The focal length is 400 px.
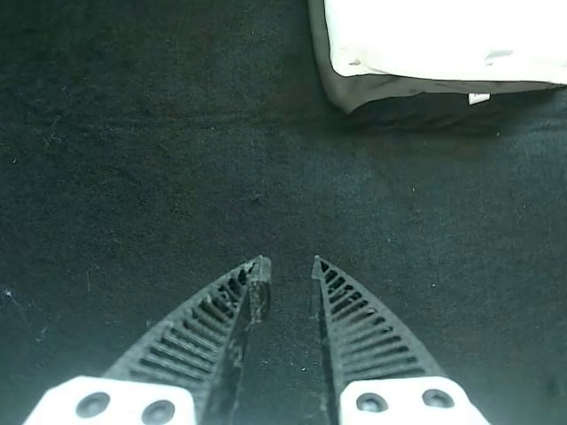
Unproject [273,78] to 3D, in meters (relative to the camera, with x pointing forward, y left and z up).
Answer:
(0.270, 0.004, 0.086)

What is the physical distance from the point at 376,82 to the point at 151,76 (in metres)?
0.14

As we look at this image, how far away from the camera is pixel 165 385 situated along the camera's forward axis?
8.1 centimetres

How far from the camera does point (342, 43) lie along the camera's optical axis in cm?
22.5

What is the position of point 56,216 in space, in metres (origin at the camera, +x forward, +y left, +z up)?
(0.255, 0.141, -0.006)

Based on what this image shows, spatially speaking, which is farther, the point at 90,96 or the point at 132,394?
the point at 90,96

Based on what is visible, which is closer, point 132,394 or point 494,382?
point 132,394

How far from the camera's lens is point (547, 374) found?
249 mm

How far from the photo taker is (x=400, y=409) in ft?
0.24

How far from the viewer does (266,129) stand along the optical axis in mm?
265

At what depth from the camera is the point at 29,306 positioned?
0.25 meters

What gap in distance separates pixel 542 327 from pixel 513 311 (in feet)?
0.07

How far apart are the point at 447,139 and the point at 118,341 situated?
9.66 inches

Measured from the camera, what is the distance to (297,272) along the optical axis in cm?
25.4

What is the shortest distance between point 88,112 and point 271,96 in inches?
4.74

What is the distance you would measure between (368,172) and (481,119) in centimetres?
8.4

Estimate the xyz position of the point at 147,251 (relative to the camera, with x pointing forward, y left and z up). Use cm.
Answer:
(25.3, 8.3, -2.8)

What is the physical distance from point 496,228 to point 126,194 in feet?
0.78

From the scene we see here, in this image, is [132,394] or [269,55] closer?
[132,394]

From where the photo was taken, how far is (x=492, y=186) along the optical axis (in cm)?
26.4

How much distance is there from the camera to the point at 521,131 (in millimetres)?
268
